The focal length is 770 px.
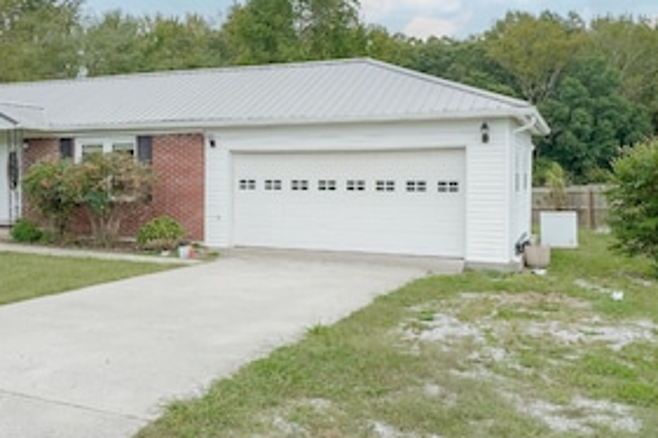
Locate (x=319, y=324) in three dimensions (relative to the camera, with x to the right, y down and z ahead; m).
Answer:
(-0.13, 1.03, 7.81)

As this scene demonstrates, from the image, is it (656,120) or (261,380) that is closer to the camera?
(261,380)

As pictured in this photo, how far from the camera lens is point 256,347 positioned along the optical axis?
6.78 metres

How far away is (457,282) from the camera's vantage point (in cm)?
1109

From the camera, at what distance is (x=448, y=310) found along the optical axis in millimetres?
8968

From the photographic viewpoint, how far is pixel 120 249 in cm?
1435

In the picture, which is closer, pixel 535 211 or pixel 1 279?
pixel 1 279

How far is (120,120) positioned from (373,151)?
17.1 feet

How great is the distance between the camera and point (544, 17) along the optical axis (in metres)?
44.6

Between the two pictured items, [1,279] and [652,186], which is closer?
[1,279]

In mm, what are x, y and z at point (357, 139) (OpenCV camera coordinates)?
(426, -1381, 13472)

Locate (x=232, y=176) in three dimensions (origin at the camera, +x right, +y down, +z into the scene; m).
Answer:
(-1.84, -0.80, 14.45)

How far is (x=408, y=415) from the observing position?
199 inches

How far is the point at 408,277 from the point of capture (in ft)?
37.8

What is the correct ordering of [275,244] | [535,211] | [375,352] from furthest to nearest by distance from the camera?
1. [535,211]
2. [275,244]
3. [375,352]

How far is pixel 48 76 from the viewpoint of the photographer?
32161 millimetres

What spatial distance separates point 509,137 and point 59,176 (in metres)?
7.94

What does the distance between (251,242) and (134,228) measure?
2.51 meters

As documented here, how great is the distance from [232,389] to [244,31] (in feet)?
108

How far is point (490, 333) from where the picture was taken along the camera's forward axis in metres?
7.75

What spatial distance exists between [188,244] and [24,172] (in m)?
4.66

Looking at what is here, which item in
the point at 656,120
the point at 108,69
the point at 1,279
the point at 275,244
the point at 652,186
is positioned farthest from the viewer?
the point at 656,120

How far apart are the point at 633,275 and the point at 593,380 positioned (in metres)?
6.85
